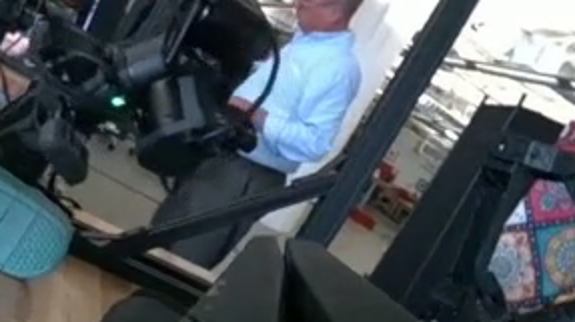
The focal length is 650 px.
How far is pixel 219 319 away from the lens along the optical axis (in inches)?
2.86

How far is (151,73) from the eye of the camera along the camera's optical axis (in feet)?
1.891

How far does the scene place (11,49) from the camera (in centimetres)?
180.1

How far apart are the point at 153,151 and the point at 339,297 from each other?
20.82 inches

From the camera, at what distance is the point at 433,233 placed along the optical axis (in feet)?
11.241

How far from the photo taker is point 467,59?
509.6 centimetres

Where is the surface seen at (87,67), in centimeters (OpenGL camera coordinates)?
(-18.6, 8.7, -58.8)

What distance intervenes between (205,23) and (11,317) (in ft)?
1.004

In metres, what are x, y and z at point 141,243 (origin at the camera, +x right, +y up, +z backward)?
(-0.181, -0.101, -0.786)

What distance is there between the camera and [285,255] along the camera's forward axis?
0.318ft

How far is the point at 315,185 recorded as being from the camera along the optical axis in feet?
2.713

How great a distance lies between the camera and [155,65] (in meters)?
0.574
